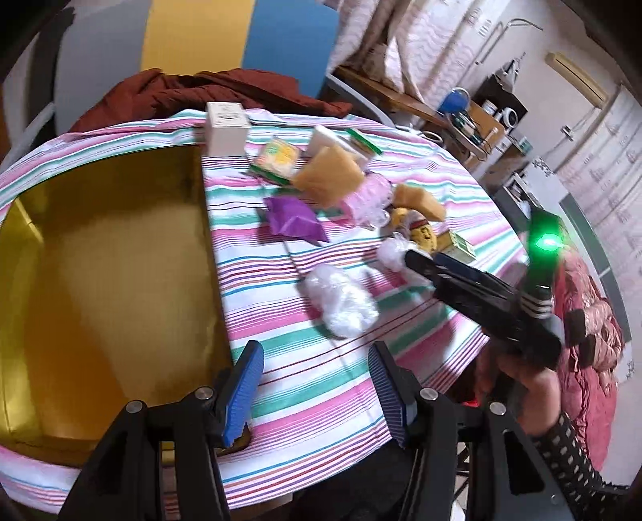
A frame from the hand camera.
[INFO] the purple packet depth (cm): 23
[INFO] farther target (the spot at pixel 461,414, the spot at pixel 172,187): spot at pixel 172,187
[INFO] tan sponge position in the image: 329,176
